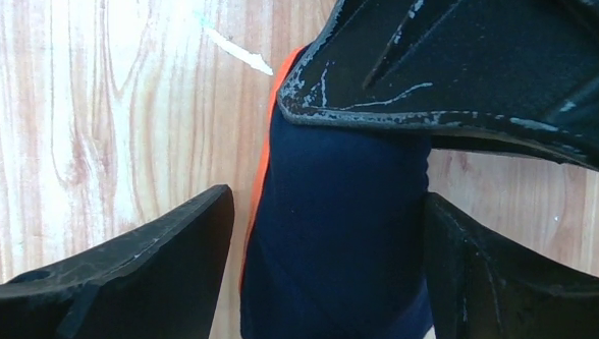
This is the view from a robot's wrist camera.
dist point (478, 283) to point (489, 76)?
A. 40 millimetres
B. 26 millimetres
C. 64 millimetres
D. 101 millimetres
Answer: A
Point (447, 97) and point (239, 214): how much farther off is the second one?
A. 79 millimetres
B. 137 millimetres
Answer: A
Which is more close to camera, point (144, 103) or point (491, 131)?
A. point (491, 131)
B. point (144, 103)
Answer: A
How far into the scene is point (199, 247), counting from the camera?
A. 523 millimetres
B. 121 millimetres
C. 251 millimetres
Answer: B
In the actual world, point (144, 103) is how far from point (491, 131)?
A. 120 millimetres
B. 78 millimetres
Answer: A
